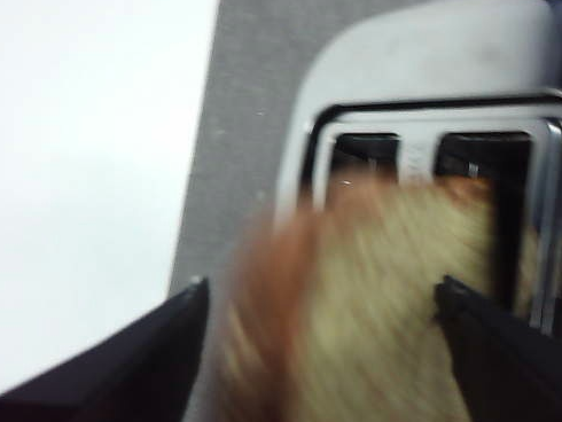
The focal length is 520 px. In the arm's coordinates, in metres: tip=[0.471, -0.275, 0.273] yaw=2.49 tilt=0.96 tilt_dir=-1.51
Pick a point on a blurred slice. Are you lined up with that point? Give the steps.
Blurred slice: at (351, 328)
Spot straight below the gripper: (410, 304)
Gap right in the image ≈ -0.014 m
Gap up in the image ≈ -0.007 m
Image right, in the arm's axes = (cos(yaw), sin(yaw)) = (cos(2.49), sin(2.49)) = (-0.795, 0.606)
Image up, in the arm's axes = (-sin(yaw), cos(yaw)) = (-0.606, -0.795)
Move = gap right · image right + gap up · image up = -0.014 · (-0.795, 0.606) + (-0.007) · (-0.606, -0.795) = (0.015, -0.003) m
Target = tip + move = (0.471, -0.275) + (0.015, -0.003) = (0.486, -0.278) m
Distance to move = √(0.015² + (-0.003)²) = 0.015 m
Lined up (within 0.02 m)? 0.015 < 0.02, so yes
